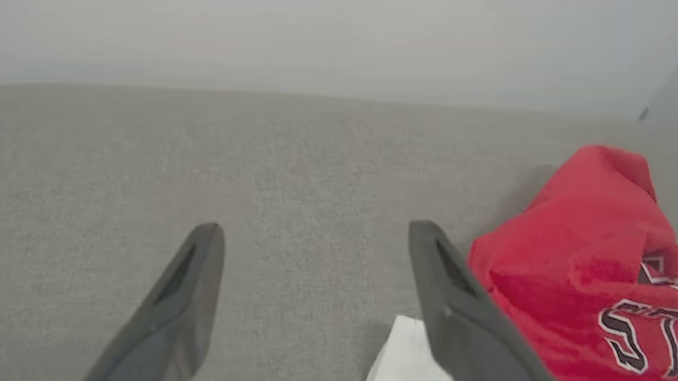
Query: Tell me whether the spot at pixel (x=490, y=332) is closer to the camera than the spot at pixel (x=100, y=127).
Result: yes
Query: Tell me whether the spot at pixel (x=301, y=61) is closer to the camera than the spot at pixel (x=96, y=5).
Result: no
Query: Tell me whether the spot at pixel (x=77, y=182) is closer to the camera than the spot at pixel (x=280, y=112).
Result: yes
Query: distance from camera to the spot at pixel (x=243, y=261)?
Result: about 30.7 centimetres
